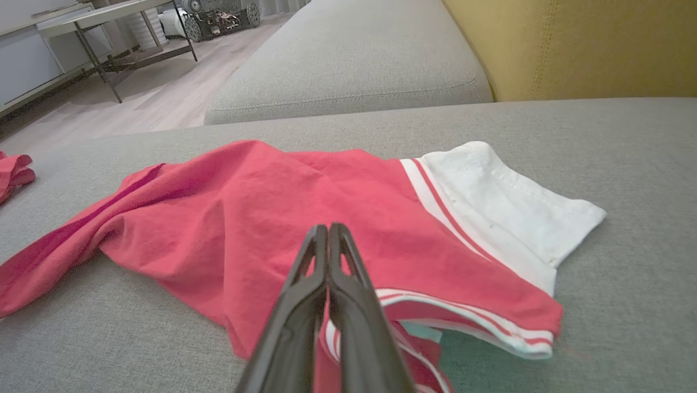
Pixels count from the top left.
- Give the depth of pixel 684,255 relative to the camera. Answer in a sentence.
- Its depth is about 0.206 m.
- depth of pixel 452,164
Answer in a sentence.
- Its depth is about 0.269 m.
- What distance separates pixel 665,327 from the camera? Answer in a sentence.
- That's 0.174 m.
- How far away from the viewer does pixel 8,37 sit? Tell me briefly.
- 1.735 m from the camera.
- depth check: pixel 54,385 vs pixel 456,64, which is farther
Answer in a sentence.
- My answer is pixel 456,64.
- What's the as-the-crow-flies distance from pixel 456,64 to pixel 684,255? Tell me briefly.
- Close to 0.496 m.
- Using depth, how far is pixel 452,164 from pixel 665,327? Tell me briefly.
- Somewhere around 0.158 m.
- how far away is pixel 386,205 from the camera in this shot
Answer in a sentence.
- It's about 0.216 m away.
